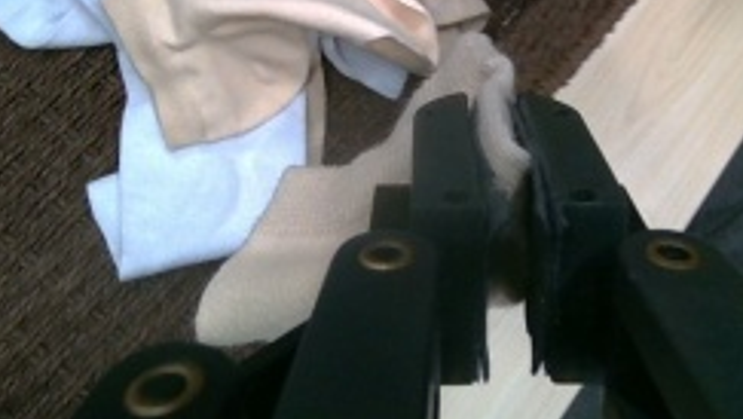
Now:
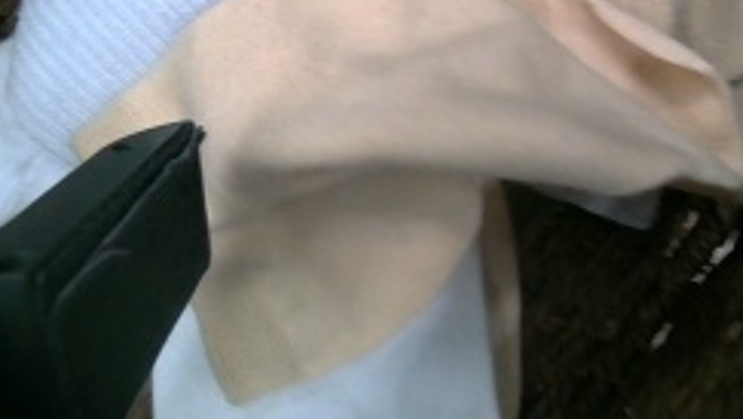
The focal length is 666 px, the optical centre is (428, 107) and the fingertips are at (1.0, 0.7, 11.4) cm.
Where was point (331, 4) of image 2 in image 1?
out of view
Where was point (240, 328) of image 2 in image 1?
[178, 106]
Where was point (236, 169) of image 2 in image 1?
[195, 14]
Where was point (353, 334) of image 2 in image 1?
[235, 119]
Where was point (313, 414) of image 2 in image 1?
[209, 161]
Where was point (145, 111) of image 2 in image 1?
out of view
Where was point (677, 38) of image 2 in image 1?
out of view
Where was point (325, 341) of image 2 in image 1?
[221, 119]
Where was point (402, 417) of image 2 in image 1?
[255, 169]
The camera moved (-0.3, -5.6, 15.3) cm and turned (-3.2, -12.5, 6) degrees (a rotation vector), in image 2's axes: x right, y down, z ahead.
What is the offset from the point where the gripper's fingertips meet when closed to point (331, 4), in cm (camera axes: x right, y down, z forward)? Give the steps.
Same point in image 1: out of view, so can't triangulate
Estimated depth ≈ 13.5 cm
Right of the camera = (x − centre x) × depth ÷ focal length = (331 − 428) × 13.5 ÷ 666 = -2.0 cm
Down from the camera = (y − centre y) × depth ÷ focal length = (4 − 107) × 13.5 ÷ 666 = -2.1 cm
Offset = (right, down, depth) − fingertips = (-2.0, -2.1, 13.5) − (1.0, 0.7, 11.4) = (-3.0, -2.8, 2.1) cm
Between the fingers? no
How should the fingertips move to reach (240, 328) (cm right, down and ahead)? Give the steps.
Same point in image 1: (178, 106)
Lens distortion: small
With the camera's turn undone = (178, 106) rotated by (3.2, 12.5, -6) degrees = (332, 87)
Parallax in y = 87 − 328 = -241 px
Pixels from centre = 87 − 107 = -20 px
Depth = (focal length × move down − pixels from centre × move ahead) ÷ parallax = (666 × (-5.6) − (-20) × 15.3) ÷ (-241) = (-3729.6 − (-306)) ÷ (-241) = -3423.6 ÷ (-241) = 14.2 cm
Right of the camera = (x − centre x) × depth ÷ focal length = (240 − 428) × 14.2 ÷ 666 = -4.0 cm
Down from the camera = (y − centre y) × depth ÷ focal length = (328 − 107) × 14.2 ÷ 666 = 4.7 cm
Offset = (right, down, depth) − fingertips = (-4.0, 4.7, 14.2) − (1.0, 0.7, 11.4) = (-5.0, 4.0, 2.8) cm
Between the fingers? no
